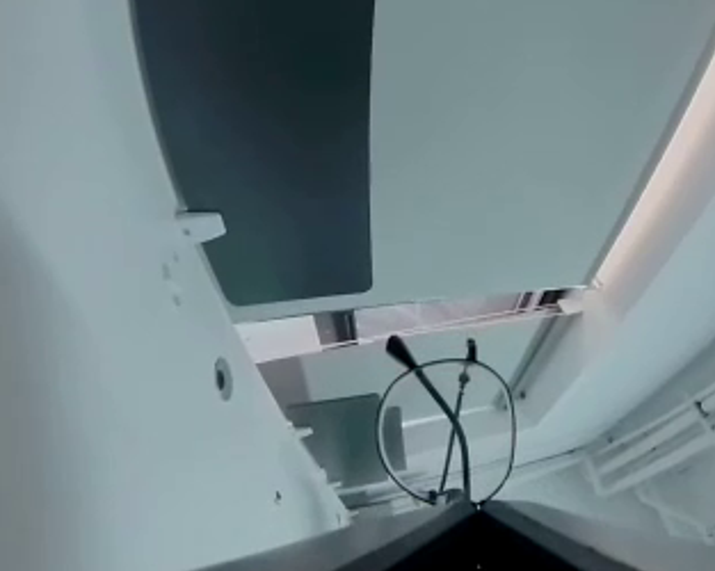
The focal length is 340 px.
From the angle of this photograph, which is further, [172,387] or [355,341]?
[355,341]

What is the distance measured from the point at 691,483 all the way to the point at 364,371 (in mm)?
2141

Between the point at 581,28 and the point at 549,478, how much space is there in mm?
2714

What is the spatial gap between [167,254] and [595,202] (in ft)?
2.701

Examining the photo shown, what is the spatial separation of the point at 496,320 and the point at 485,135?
64.0cm

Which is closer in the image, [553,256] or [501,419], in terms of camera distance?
[553,256]

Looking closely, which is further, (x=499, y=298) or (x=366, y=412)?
(x=499, y=298)

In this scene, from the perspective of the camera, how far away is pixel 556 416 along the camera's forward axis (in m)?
1.291

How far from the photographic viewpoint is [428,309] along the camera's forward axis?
3.560ft

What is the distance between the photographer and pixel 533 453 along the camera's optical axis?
175.3 centimetres

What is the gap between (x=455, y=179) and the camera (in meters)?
0.646

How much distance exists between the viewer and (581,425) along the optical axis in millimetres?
1487

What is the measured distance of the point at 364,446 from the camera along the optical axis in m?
1.003

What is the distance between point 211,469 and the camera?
42.2 centimetres

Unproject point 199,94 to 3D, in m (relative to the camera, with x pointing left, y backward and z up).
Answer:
(0.176, -0.366, 0.201)

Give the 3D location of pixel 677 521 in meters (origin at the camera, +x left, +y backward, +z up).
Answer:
(-1.992, -1.274, -1.565)

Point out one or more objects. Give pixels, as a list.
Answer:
- glasses (442, 428)

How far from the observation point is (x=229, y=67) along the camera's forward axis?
0.350 m
